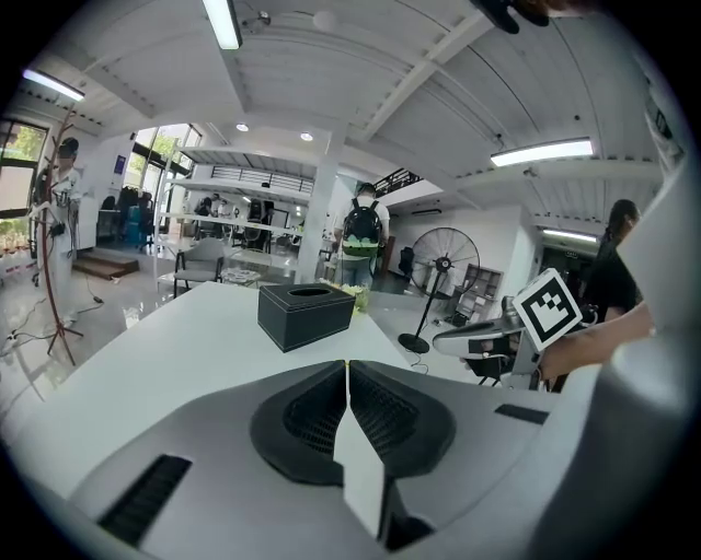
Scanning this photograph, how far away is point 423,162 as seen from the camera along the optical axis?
7.753 feet

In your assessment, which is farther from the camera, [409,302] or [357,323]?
[409,302]

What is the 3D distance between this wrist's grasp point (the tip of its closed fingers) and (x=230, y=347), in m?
0.273

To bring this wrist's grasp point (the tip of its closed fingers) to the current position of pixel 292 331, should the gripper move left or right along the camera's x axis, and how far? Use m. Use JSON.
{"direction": "left", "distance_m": 0.108}

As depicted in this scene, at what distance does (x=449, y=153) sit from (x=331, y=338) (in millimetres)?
3153

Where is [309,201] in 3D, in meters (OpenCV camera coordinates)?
(-0.439, -0.934, 1.768)

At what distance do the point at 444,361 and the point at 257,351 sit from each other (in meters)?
2.018

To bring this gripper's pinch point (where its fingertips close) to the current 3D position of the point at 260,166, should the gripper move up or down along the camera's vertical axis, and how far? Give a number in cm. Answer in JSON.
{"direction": "up", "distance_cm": 161.0}

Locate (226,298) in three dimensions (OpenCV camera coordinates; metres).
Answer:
(-0.357, 0.046, 0.422)

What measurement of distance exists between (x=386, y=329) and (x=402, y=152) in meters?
2.827

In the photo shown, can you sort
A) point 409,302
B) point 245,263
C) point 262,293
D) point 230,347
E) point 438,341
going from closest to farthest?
point 438,341 → point 230,347 → point 262,293 → point 245,263 → point 409,302

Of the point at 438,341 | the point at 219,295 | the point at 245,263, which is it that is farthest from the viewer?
the point at 245,263

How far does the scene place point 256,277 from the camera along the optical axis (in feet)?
5.115

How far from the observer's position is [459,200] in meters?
3.421

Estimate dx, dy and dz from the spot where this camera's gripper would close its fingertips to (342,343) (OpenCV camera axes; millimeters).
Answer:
(-20, 87, 253)

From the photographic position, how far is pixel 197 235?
330.5cm

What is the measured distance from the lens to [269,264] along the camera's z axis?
5.487 ft

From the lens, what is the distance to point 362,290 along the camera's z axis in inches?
19.89

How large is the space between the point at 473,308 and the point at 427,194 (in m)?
2.718

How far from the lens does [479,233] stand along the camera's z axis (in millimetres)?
3205

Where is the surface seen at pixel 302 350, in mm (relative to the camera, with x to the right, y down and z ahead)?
(-88, 135, 307)

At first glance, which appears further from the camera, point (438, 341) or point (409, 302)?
point (409, 302)

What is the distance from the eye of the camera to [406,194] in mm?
3977

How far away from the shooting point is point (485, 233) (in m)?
3.043

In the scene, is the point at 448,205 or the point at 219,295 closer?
the point at 219,295

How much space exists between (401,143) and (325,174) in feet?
4.467

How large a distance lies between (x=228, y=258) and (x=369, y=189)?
5.282 ft
